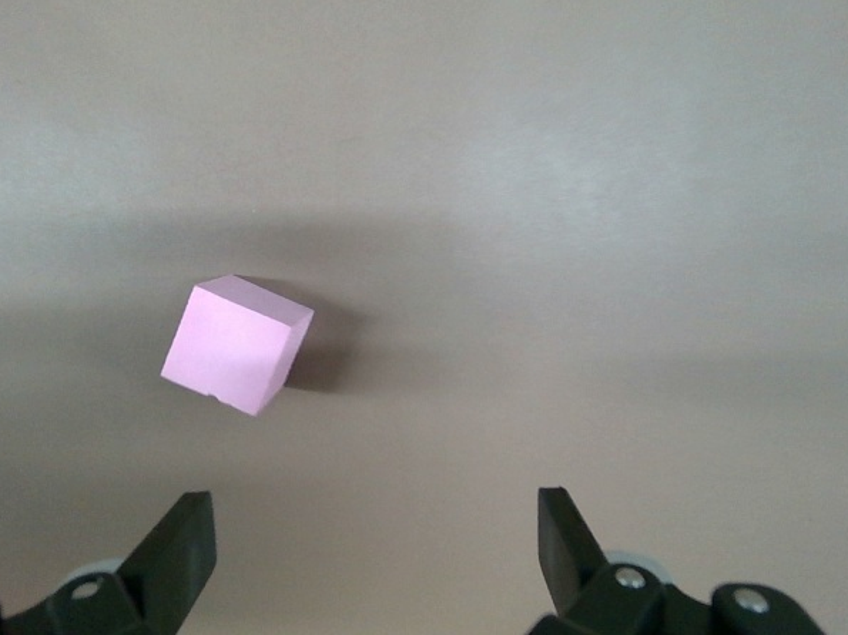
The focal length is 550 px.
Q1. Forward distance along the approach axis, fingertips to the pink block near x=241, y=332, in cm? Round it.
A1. Looks like 17 centimetres.

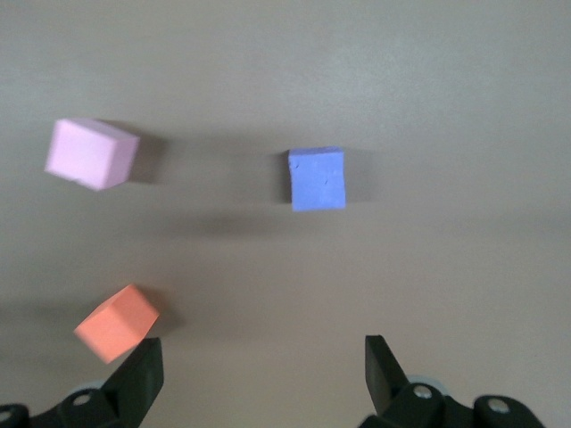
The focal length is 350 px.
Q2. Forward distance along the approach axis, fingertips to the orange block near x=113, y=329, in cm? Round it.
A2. Looks like 26 centimetres.

